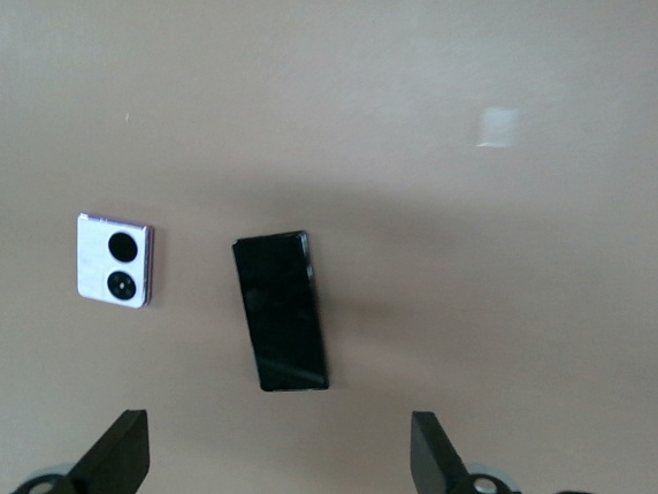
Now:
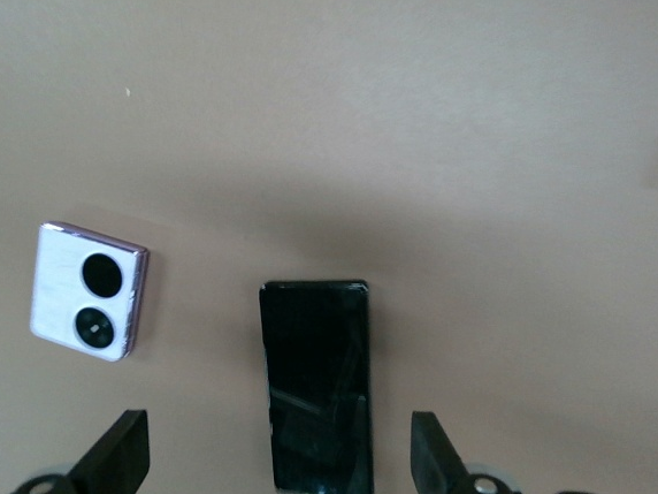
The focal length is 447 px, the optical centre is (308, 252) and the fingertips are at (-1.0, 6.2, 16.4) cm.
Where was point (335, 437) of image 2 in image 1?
[296, 343]
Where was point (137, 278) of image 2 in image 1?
[147, 246]
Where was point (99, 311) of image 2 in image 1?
[123, 273]
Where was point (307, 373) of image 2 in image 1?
[271, 300]
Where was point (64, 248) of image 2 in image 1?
[95, 230]
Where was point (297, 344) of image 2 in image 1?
[262, 280]
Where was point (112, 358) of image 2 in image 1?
[136, 306]
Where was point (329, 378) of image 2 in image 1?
[286, 302]
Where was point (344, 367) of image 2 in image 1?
[296, 293]
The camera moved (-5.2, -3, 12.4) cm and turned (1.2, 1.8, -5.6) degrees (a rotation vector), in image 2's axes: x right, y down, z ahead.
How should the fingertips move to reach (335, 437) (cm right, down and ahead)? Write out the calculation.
Same point in image 1: (296, 343)
Lens distortion: small
Without the rotation = (296, 343) rotated by (-1.2, -1.8, 5.6) degrees = (273, 351)
Parallax in y = 351 - 437 = -86 px
Pixels from centre = 351 - 252 = 99 px
Depth = (focal length · move down - pixels from centre · move ahead) / parallax = (447 · (-3) - 99 · 12.4) / (-86) = (-1341 - 1227.6) / (-86) = -2568.6 / (-86) = 29.9 cm
Right of the camera = (x - centre x) · depth / focal length = (335 - 308) · 29.9 / 447 = 1.8 cm
Down from the camera = (y - centre y) · depth / focal length = (437 - 252) · 29.9 / 447 = 12.4 cm
Offset = (right, down, depth) - fingertips = (1.8, 12.4, 29.9) - (-1.0, 6.2, 16.4) = (2.8, 6.2, 13.5) cm
Would closing now pinch that exact spot? no
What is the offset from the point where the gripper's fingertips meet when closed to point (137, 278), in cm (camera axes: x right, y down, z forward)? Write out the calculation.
Same point in image 1: (147, 246)
Lens distortion: small
Without the rotation = (147, 246) rotated by (-1.2, -1.8, 5.6) degrees = (132, 239)
Parallax in y = 239 - 278 = -39 px
Pixels from centre = 239 - 252 = -13 px
Depth = (focal length · move down - pixels from centre · move ahead) / parallax = (447 · (-3) - (-13) · 12.4) / (-39) = (-1341 - (-161.2)) / (-39) = -1179.8 / (-39) = 30.3 cm
Right of the camera = (x - centre x) · depth / focal length = (137 - 308) · 30.3 / 447 = -11.6 cm
Down from the camera = (y - centre y) · depth / focal length = (278 - 252) · 30.3 / 447 = 1.8 cm
Offset = (right, down, depth) - fingertips = (-11.6, 1.8, 30.3) - (-1.0, 6.2, 16.4) = (-10.6, -4.4, 13.9) cm
Would closing now pinch that exact spot? no
